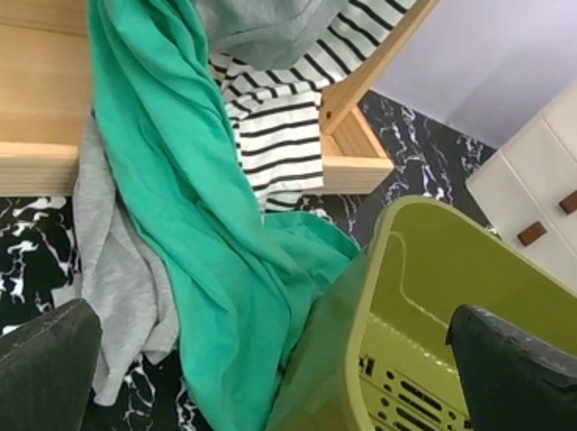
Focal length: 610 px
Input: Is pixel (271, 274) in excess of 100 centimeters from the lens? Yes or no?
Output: No.
